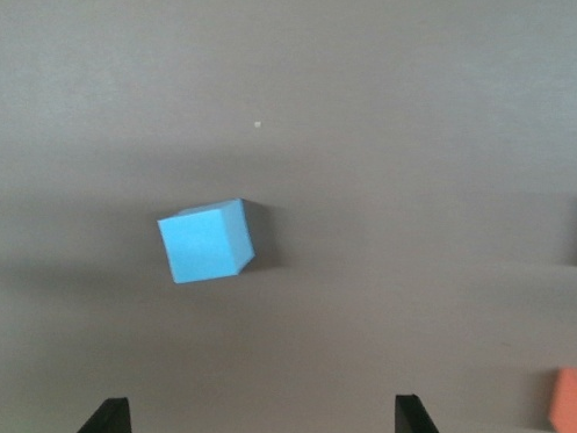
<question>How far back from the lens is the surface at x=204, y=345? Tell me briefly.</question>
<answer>The camera is 0.481 metres from the surface at x=204, y=345.</answer>
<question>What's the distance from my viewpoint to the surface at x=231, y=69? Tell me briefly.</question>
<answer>The depth is 0.416 metres.</answer>
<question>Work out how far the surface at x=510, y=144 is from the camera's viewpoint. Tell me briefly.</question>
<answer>Close to 0.385 metres.</answer>
